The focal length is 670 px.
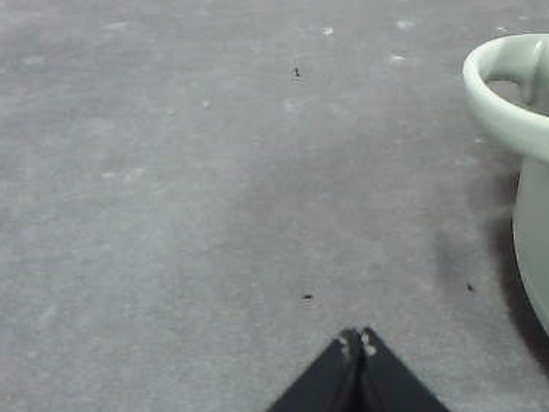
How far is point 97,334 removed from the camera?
0.30m

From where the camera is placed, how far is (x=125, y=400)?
267mm

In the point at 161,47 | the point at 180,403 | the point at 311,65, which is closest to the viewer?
the point at 180,403

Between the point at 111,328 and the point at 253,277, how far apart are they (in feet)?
0.22

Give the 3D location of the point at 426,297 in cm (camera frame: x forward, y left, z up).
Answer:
(29.2, -6.7, -4.1)

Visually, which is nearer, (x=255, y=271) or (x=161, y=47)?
(x=255, y=271)

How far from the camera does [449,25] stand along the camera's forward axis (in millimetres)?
552

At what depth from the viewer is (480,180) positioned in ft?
1.19

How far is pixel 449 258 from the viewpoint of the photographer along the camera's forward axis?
31.2 centimetres

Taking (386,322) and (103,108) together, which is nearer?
(386,322)

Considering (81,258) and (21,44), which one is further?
(21,44)

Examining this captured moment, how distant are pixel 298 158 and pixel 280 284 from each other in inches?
4.45

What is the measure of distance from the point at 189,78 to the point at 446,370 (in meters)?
0.33

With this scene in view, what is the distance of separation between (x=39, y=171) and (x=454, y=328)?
0.883 feet

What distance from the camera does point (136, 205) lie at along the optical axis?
38.0 centimetres

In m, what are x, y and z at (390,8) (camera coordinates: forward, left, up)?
(0.602, -0.105, 0.180)

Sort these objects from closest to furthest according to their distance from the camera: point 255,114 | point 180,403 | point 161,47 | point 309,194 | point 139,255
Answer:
point 180,403 < point 139,255 < point 309,194 < point 255,114 < point 161,47

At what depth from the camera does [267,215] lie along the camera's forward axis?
14.11 inches

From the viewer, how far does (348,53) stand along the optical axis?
1.726 ft

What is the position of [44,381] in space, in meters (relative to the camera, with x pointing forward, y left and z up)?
(0.281, 0.091, -0.071)

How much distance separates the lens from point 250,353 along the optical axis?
278 millimetres

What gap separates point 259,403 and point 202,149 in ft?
0.67
